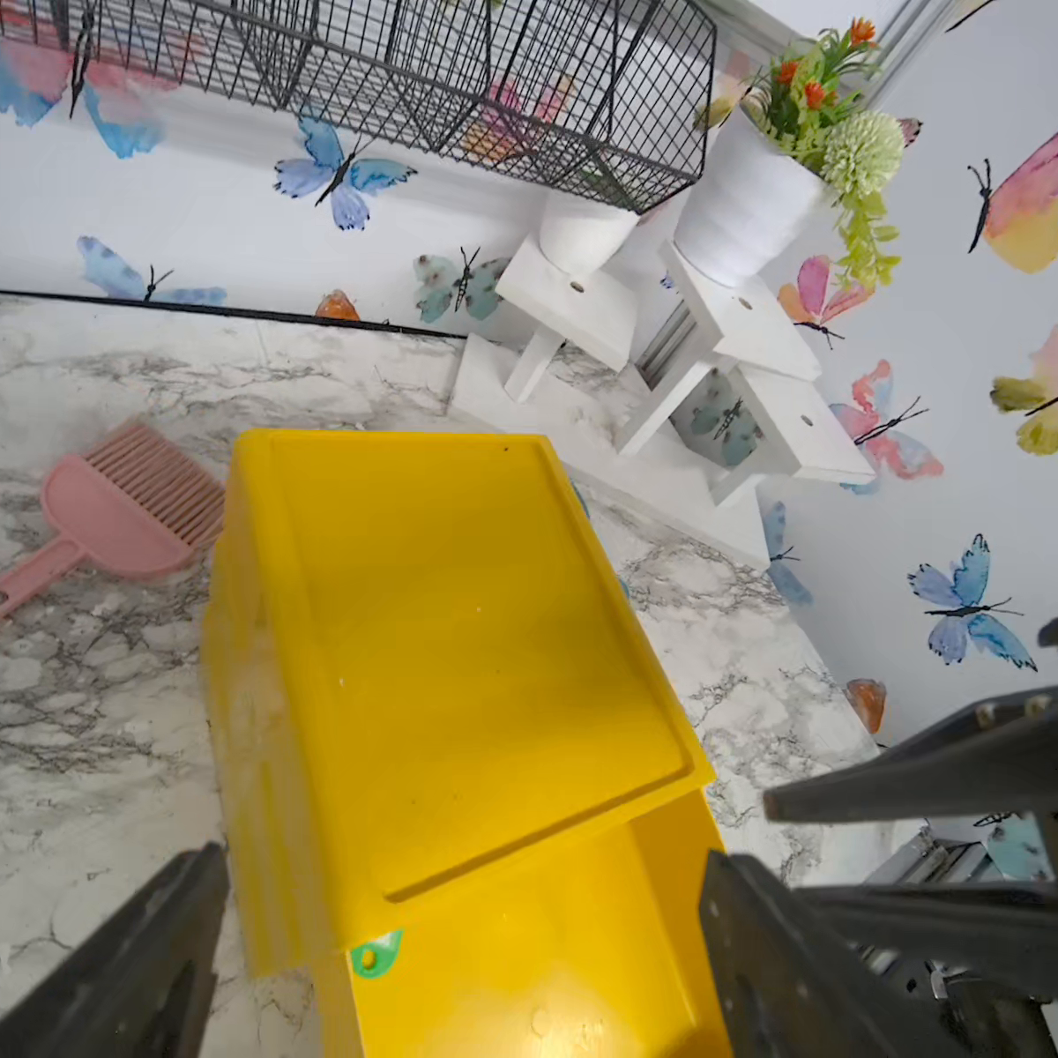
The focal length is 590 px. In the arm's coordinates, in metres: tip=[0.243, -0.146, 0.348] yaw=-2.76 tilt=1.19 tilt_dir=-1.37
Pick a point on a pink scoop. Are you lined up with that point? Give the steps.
Pink scoop: at (127, 514)
Spot straight below the gripper: (215, 1002)
Error right in the image: about -0.135 m
Error up in the image: about 0.276 m
Image right, in the arm's axes = (cos(yaw), sin(yaw)) = (cos(-2.76), sin(-2.76)) = (-0.928, -0.372)
Image up, in the arm's axes = (-sin(yaw), cos(yaw)) = (0.372, -0.928)
Move = error right * image right + error up * image up = -0.135 * (-0.928, -0.372) + 0.276 * (0.372, -0.928) = (0.228, -0.206) m
New position = tip + move = (0.243, -0.146) + (0.228, -0.206) = (0.471, -0.352) m
Length of the move = sqrt(0.228^2 + (-0.206)^2) = 0.307 m
Lined up (within 0.02 m)? 0.307 >= 0.02, so no
